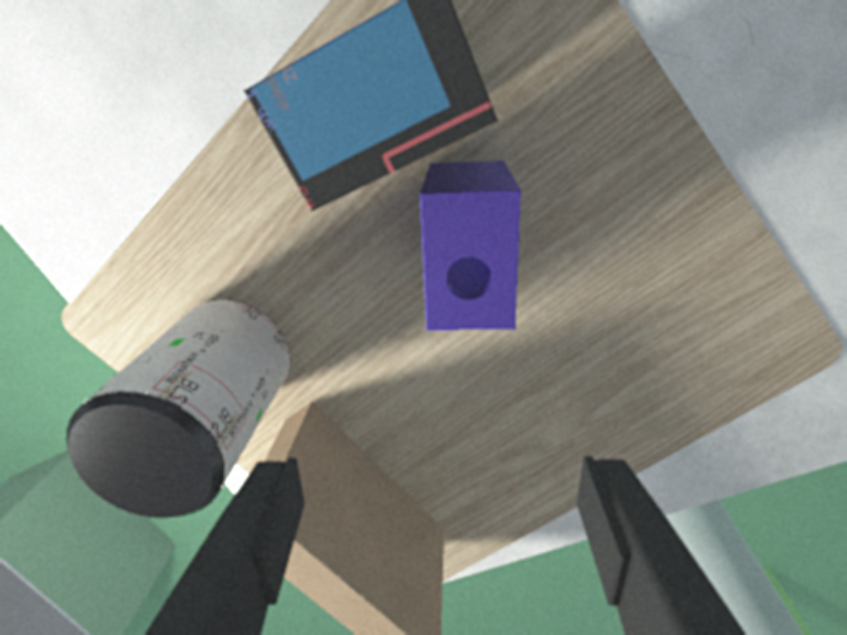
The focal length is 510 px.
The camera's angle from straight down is 25 deg.
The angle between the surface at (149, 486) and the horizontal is 0 deg.
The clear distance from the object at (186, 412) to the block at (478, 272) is 10.4 cm.
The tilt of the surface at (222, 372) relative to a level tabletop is 90 deg.
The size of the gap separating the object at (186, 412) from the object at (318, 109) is 12.2 cm.
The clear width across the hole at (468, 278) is 2.0 cm.
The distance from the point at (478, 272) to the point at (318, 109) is 10.8 cm.
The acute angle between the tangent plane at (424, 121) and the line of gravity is 90 deg.
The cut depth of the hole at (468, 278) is 0.8 cm.
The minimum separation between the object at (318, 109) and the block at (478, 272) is 1.7 cm.
